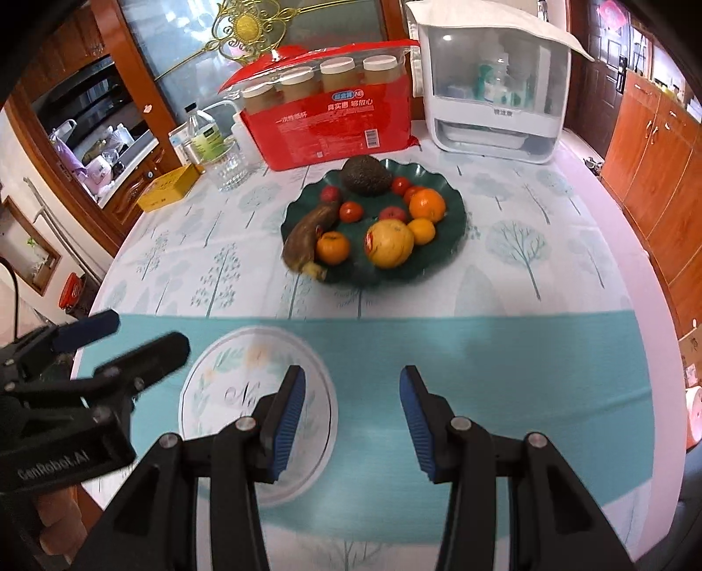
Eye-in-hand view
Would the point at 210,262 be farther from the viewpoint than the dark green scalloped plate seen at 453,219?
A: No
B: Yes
B

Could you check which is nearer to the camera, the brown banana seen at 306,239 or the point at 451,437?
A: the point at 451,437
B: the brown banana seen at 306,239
A

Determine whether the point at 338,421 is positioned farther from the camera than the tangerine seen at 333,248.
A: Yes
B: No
B

